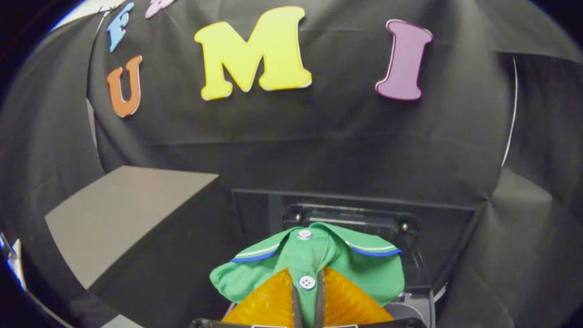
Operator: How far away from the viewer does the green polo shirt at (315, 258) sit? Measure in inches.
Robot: 5.0 inches from the camera.
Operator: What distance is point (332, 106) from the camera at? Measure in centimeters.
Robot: The camera is 59.2 centimeters from point (332, 106).
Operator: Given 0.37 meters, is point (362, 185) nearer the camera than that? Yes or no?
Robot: no
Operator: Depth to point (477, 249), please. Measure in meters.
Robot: Close to 0.432 meters.
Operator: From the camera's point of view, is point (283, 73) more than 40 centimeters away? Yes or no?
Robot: yes
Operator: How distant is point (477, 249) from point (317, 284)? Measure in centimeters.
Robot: 70.0 centimeters
